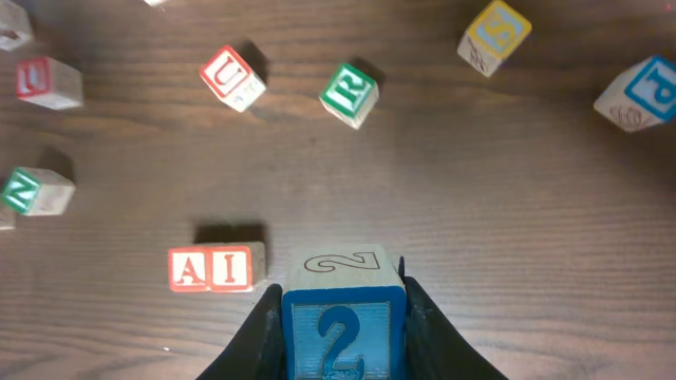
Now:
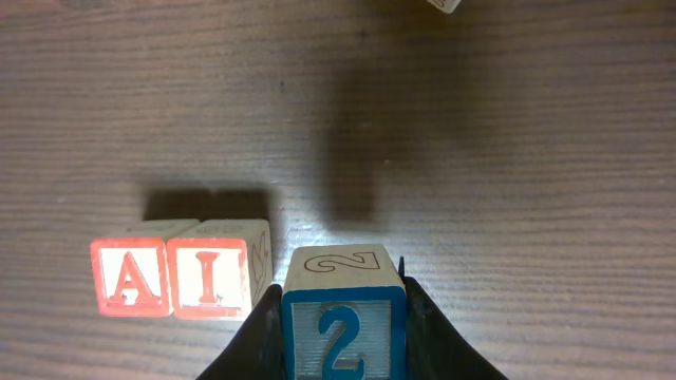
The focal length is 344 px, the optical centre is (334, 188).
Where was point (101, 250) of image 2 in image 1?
[174, 254]
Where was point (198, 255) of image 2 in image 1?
[225, 256]
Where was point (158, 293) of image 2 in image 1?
[203, 279]
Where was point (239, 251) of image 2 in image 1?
[246, 253]
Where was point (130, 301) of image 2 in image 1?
[188, 283]
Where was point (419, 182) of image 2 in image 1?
[346, 217]
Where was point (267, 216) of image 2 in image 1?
[263, 240]
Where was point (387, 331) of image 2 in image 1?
moved
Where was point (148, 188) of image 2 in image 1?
[197, 225]
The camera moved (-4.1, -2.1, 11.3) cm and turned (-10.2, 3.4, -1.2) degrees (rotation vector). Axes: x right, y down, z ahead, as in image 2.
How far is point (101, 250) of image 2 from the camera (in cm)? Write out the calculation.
Same point in image 1: (174, 254)
Lens distortion: small
With the camera's turn undone = (174, 254) rotated by (10.2, -3.4, 1.2) degrees = (151, 189)
Shift in y = 189 - 250 = -61 px
Pixels from centre = 189 - 188 = 1 px
Depth = (focal length * move down - pixels from centre * move ahead) / shift = (344 * (-2.1) - 1 * 11.3) / (-61) = (-722.4 - 11.3) / (-61) = -733.7 / (-61) = 12.0 cm
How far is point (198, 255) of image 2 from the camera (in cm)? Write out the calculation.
Same point in image 1: (225, 256)
Lens distortion: small
With the camera's turn undone = (225, 256) rotated by (10.2, -3.4, 1.2) degrees = (204, 192)
Shift in y = 192 - 255 = -63 px
Pixels from centre = 192 - 188 = 4 px
Depth = (focal length * move down - pixels from centre * move ahead) / shift = (344 * (-2.1) - 4 * 11.3) / (-63) = (-722.4 - 45.2) / (-63) = -767.6 / (-63) = 12.2 cm
